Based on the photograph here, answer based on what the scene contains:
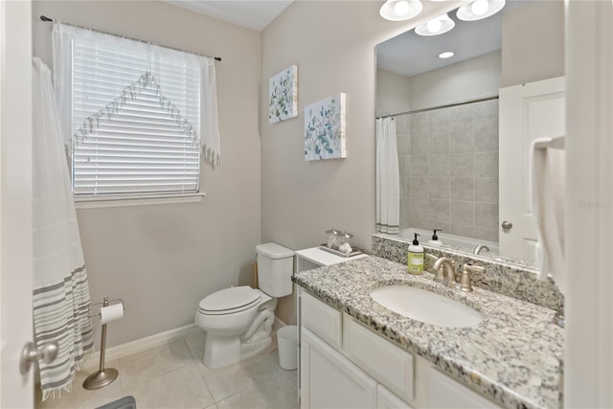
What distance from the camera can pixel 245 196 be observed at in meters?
2.69

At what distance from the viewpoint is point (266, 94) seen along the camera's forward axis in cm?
263

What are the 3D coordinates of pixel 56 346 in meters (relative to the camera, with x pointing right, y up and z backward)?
(-0.55, -0.31, -0.63)

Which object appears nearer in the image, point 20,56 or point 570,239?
point 570,239

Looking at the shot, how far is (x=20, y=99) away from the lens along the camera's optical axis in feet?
2.08

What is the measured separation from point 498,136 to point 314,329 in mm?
1122

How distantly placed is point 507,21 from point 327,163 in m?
1.15

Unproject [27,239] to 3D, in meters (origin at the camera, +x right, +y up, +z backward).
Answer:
(-0.64, -0.08, -0.66)

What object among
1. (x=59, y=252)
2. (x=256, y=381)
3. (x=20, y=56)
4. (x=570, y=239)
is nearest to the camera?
(x=570, y=239)

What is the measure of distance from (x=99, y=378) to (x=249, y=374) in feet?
3.18

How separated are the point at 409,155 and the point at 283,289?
4.37 ft

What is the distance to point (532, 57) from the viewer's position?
1078mm

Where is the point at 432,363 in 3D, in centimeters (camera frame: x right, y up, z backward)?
(36, -45, -82)

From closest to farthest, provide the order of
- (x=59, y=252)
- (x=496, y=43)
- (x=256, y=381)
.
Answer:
(x=496, y=43), (x=59, y=252), (x=256, y=381)

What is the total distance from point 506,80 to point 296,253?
138 centimetres

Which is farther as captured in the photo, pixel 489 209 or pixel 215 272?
pixel 215 272

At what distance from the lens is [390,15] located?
1.41 meters

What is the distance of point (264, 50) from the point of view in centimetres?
264

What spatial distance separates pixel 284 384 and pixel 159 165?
6.01 ft

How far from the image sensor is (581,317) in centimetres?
44

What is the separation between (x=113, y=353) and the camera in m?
2.12

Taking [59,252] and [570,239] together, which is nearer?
[570,239]

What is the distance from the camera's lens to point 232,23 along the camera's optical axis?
8.26ft
